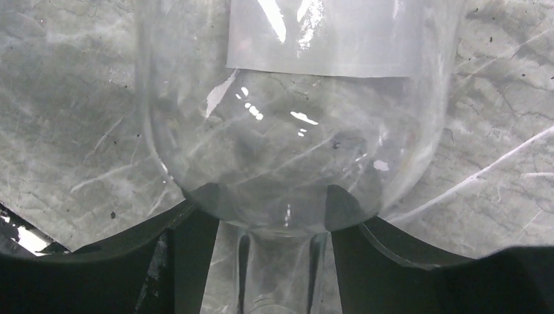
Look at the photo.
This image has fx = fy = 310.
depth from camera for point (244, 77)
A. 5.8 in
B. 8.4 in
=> A
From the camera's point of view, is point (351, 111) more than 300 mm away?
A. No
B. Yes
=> A
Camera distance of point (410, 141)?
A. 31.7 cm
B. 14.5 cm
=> B
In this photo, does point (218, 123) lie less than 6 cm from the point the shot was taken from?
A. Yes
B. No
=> B
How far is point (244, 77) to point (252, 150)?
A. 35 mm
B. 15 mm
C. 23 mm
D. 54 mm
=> A
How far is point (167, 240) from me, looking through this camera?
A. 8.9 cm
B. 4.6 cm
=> A
